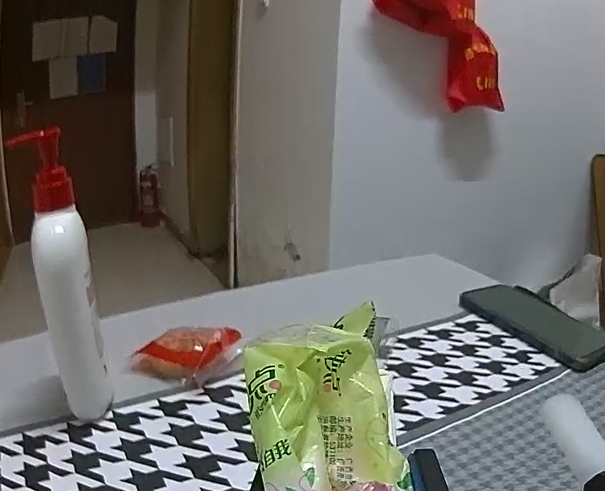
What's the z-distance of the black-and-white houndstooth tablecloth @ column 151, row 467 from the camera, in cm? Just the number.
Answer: 27.6
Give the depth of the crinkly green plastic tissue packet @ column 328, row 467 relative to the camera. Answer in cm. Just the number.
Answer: 10.1
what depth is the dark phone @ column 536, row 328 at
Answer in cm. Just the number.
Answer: 43.1
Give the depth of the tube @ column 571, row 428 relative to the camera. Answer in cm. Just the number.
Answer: 16.3
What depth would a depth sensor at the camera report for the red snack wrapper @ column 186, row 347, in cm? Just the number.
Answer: 37.7
